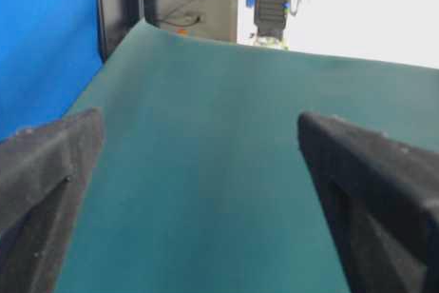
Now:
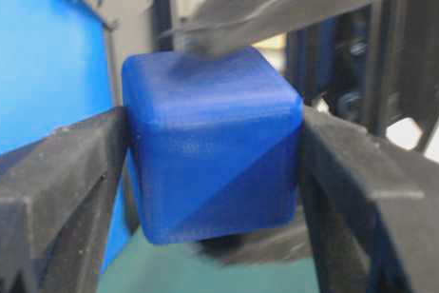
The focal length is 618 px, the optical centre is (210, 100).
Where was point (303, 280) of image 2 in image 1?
[243, 90]
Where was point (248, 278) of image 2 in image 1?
[200, 90]
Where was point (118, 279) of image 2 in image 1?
[97, 90]
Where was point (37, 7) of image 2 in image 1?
out of view
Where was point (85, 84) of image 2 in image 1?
out of view
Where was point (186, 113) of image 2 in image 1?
out of view
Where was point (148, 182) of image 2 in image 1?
out of view
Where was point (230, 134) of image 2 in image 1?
out of view
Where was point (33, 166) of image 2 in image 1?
on the gripper
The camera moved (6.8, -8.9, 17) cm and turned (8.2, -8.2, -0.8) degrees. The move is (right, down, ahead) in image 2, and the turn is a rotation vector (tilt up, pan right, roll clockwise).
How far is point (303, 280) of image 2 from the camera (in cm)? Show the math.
In image 1: (243, 90)
Lens distortion: small
With the camera's turn undone = (243, 90) rotated by (-8.2, 8.2, 0.8) degrees = (333, 181)
Shift in y = 181 − 280 = -99 px
Pixels from centre = 181 − 100 = 81 px
Depth = (focal length × move down − pixels from centre × move ahead) ÷ shift = (618 × (-8.9) − 81 × 17) ÷ (-99) = (-5500.2 − 1377) ÷ (-99) = -6877.2 ÷ (-99) = 69.5 cm
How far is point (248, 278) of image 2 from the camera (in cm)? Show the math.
In image 1: (200, 90)
Lens distortion: small
With the camera's turn undone = (200, 90) rotated by (-8.2, 8.2, 0.8) degrees = (289, 180)
Shift in y = 180 − 278 = -98 px
Pixels from centre = 180 − 100 = 80 px
Depth = (focal length × move down − pixels from centre × move ahead) ÷ shift = (618 × (-8.9) − 80 × 17) ÷ (-98) = (-5500.2 − 1360) ÷ (-98) = -6860.2 ÷ (-98) = 70.0 cm
